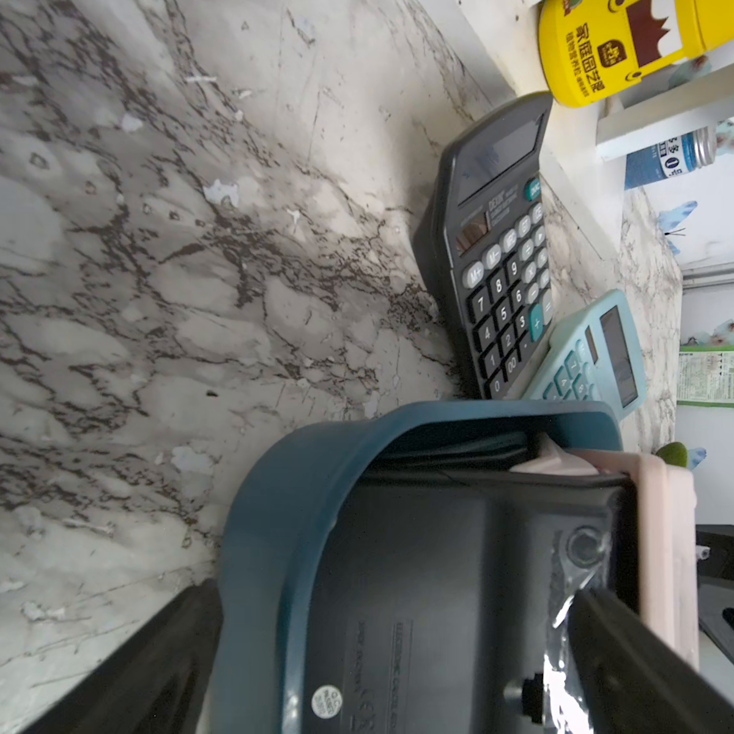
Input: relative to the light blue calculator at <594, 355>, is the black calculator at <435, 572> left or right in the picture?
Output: Left
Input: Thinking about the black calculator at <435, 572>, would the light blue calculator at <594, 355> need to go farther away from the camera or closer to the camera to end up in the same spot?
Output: Closer
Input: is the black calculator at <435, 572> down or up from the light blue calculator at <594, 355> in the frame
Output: Down
